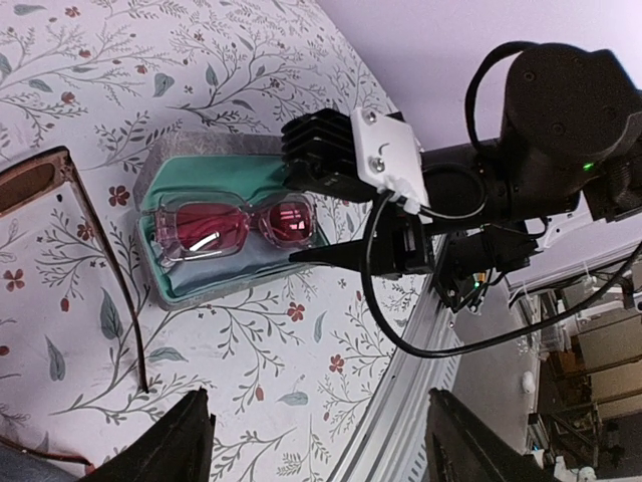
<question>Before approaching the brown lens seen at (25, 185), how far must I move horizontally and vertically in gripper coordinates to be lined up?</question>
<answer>left: 16.9 cm; up: 5.1 cm</answer>
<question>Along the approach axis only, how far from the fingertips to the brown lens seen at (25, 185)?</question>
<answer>8.1 cm</answer>
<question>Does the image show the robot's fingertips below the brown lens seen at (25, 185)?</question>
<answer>yes</answer>
